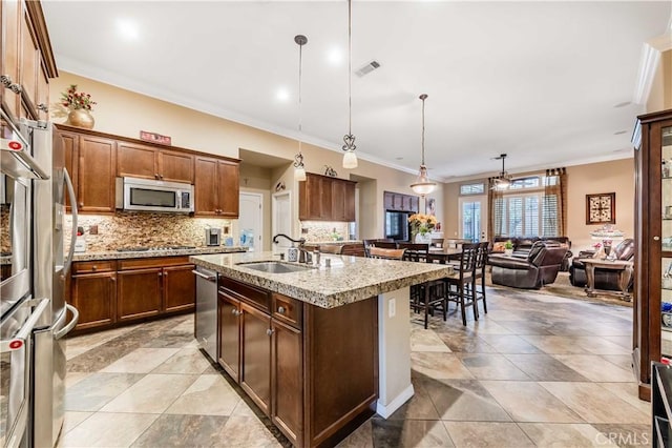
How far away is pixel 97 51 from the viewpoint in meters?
3.01

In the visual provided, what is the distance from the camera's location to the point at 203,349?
8.83 ft

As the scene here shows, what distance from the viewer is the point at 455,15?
8.11 ft

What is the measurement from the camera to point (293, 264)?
2195 mm

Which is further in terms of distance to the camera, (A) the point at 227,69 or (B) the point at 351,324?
(A) the point at 227,69

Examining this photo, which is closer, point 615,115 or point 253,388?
point 253,388

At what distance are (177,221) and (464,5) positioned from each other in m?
4.28

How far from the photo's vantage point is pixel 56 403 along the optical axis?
148 cm

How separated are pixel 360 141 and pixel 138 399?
557cm

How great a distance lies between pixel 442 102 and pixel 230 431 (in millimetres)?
4626

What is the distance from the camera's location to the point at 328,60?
10.3ft

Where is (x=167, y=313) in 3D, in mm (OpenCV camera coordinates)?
(-2170, 1156, 3559)

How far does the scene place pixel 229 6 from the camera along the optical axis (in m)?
2.40

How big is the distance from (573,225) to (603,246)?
2.34 m

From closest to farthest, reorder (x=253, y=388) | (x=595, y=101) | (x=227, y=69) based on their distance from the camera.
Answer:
(x=253, y=388), (x=227, y=69), (x=595, y=101)

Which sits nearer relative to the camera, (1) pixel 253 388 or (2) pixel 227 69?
(1) pixel 253 388

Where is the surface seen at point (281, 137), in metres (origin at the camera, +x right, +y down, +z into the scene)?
(-1.03, -1.65, 5.28)

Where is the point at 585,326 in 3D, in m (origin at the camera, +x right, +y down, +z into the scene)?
(3.06, 1.26, 3.39)

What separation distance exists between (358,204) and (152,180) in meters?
5.23

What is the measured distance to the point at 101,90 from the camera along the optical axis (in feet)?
11.3

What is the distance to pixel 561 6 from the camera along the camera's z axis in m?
2.38

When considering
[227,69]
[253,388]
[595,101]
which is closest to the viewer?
[253,388]

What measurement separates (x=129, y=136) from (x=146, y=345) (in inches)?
105
